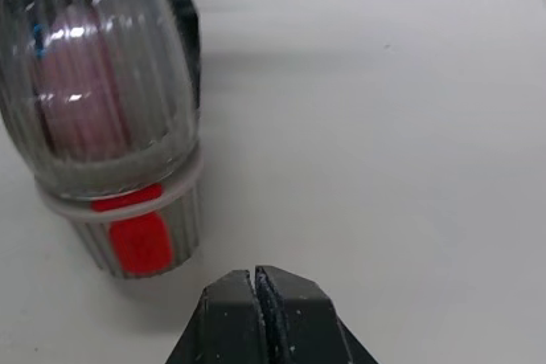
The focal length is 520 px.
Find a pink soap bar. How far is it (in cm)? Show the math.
Location: (76, 84)
Endpoints: (58, 15), (94, 159)
Span in the image = √((94 - 58)² + (159 - 15)²) = 148 px
Actual span ≈ 3.3 cm
Depth = focal length · actual span / span in the image = 520 · 3.3 / 148 = 11.6 cm
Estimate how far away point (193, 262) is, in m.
0.183
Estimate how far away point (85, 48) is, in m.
0.116
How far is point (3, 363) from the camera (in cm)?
17.2
